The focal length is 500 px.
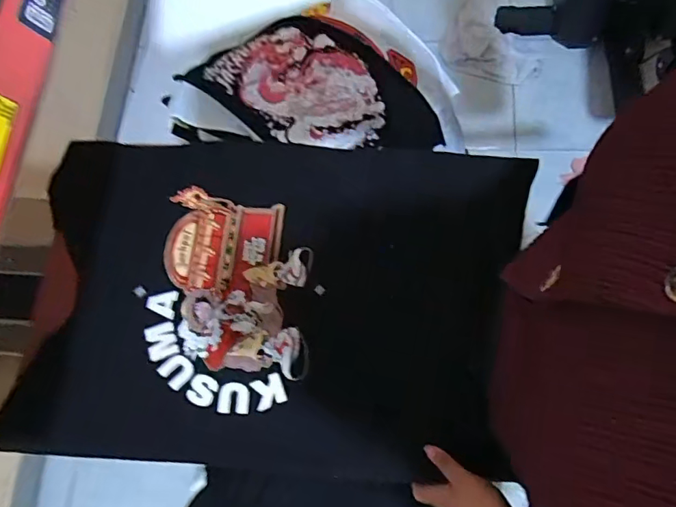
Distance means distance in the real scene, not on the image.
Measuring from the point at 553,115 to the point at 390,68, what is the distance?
0.741 metres

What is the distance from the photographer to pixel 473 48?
158.2 cm

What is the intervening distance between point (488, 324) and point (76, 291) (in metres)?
0.523

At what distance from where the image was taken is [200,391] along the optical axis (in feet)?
2.053

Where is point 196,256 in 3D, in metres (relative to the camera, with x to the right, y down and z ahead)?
(-0.185, 0.003, 0.682)

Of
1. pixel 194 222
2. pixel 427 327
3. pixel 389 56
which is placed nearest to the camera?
pixel 427 327

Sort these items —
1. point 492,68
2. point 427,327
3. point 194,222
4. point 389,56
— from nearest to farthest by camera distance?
point 427,327, point 194,222, point 389,56, point 492,68

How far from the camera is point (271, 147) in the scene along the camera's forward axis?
747 mm

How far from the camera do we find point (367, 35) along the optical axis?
98.3 cm

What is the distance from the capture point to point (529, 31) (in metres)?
1.613

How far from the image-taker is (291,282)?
653 mm

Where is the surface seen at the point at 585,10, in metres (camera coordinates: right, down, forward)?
(0.815, -0.802, 1.591)

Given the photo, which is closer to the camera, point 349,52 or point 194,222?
point 194,222

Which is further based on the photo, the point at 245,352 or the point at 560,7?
the point at 560,7

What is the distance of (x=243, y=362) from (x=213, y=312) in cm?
7.6

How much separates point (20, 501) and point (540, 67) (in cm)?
192.4

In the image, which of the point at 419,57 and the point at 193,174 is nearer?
the point at 193,174

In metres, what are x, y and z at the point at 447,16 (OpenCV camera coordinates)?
(0.352, -0.758, 1.572)

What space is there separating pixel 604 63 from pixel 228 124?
1164mm

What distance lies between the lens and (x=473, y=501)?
1.733 feet

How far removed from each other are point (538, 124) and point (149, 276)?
1253 mm

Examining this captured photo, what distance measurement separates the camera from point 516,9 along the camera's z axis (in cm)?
158.3

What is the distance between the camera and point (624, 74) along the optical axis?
4.742 feet
